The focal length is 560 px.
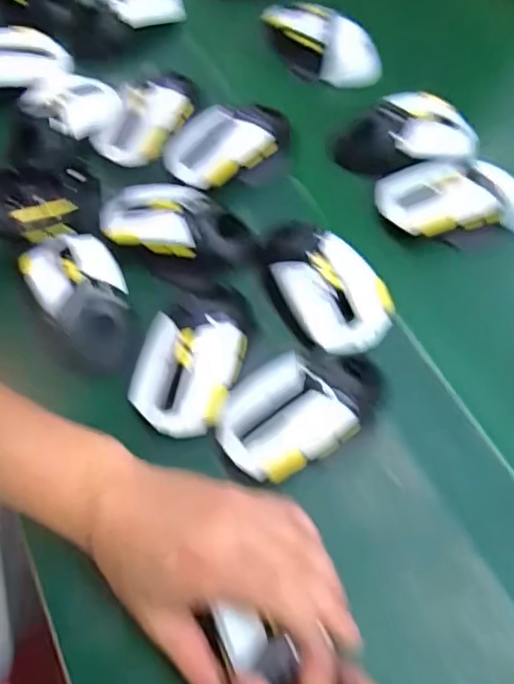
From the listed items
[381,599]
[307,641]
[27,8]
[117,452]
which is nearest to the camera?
[307,641]

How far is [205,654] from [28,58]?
0.516 meters

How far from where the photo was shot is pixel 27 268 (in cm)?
40.2

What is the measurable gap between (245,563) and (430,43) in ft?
3.228

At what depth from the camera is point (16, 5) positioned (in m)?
0.563

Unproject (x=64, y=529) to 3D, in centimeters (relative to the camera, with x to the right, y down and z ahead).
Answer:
(-11.1, 10.7, 31.7)

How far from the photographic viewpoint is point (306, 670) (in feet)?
0.901

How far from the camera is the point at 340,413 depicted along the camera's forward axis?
35.4 cm

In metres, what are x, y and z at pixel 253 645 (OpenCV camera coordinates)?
(-0.003, 0.158, 0.295)

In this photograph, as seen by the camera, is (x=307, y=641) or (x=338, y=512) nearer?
(x=307, y=641)

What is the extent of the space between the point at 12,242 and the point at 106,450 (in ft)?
0.718

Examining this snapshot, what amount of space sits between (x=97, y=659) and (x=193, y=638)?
70 millimetres

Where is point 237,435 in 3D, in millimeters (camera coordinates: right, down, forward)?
(-14, 60, 365)

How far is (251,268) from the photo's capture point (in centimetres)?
43.3

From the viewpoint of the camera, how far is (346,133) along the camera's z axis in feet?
1.636

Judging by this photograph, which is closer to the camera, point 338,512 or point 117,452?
point 117,452

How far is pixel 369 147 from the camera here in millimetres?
495

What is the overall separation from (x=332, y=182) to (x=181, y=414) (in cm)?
26.1

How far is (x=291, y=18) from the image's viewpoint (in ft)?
1.822

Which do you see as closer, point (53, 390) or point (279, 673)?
point (279, 673)

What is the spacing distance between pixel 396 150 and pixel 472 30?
0.579m

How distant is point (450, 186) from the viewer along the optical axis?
462 millimetres

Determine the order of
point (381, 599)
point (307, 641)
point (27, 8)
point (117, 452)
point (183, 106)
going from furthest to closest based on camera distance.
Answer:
point (27, 8)
point (183, 106)
point (381, 599)
point (117, 452)
point (307, 641)
